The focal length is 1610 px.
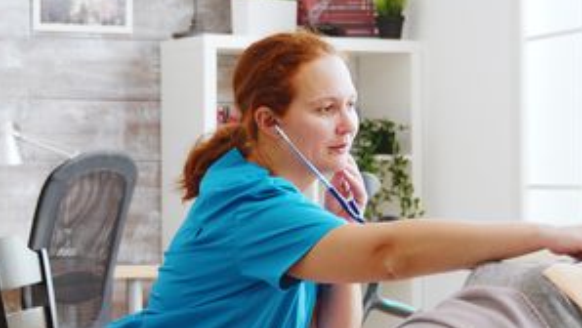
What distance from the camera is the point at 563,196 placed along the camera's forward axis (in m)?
4.23

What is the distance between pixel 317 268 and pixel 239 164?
270 millimetres

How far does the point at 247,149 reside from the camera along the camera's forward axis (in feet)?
7.87

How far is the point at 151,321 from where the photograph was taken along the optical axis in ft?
7.72

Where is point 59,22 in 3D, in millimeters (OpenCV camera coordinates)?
(-700, -428, 4889)

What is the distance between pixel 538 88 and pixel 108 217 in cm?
122

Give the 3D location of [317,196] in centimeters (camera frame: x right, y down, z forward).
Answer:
(8, 9, 461)

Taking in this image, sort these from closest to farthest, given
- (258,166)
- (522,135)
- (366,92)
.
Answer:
(258,166) < (522,135) < (366,92)

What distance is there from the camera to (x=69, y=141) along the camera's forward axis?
16.1 ft

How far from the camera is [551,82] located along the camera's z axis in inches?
170

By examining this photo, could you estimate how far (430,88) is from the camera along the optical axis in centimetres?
488

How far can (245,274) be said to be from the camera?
7.28 feet

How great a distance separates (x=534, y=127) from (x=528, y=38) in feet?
0.81

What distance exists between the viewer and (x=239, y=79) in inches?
96.0

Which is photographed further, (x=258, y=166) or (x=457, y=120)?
(x=457, y=120)

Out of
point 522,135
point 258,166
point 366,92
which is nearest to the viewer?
point 258,166

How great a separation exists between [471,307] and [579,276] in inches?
5.6

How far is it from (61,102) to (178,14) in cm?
46

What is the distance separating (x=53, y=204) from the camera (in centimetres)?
386

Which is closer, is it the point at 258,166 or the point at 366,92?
the point at 258,166

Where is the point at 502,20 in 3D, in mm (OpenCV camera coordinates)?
(587, -397, 4468)

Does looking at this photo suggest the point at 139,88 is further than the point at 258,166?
Yes

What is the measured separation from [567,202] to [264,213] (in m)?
2.16
